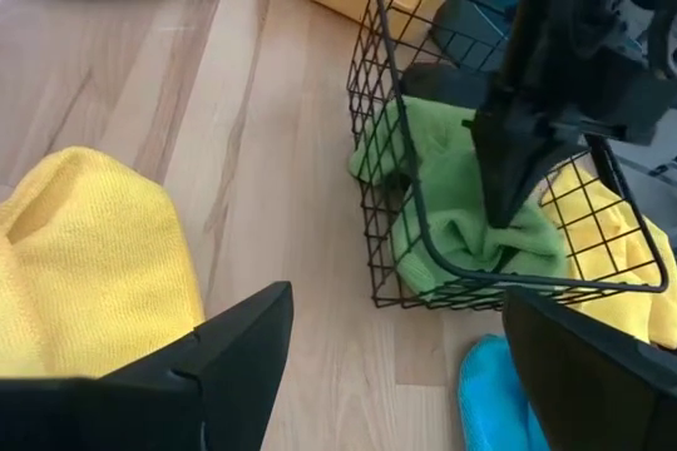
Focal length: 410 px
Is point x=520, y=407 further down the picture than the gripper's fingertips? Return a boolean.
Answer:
True.
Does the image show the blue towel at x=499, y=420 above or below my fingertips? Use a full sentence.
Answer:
In the image, the blue towel at x=499, y=420 is below the fingertips.
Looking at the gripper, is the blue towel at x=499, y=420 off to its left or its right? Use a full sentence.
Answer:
The lateral correction needed for the blue towel at x=499, y=420 is to the right.
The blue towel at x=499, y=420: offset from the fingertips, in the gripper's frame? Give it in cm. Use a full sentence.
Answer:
Measured from the fingertips in the gripper's frame, the blue towel at x=499, y=420 lies 9.0cm to the right, 18.5cm down and 13.5cm forward.
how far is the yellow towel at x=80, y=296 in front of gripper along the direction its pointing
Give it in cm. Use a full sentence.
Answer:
The fingertips would draw level with the yellow towel at x=80, y=296 after a forward move of 9.0cm.
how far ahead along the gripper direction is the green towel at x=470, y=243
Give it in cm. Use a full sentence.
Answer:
Ignoring sideways offset, the green towel at x=470, y=243 is ahead of the fingertips along the approach axis by 18.7cm.
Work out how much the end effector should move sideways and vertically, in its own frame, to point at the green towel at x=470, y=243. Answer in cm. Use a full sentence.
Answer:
In the gripper's own frame, pointing the fingers straight at the green towel at x=470, y=243 calls for a shift of 7.0cm to the right and 6.4cm down.
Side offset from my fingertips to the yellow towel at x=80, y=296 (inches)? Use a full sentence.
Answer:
The lateral shift required before the jaws line up with the yellow towel at x=80, y=296 is 6.3in to the left.
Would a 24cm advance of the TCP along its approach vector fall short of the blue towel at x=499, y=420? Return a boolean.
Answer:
False
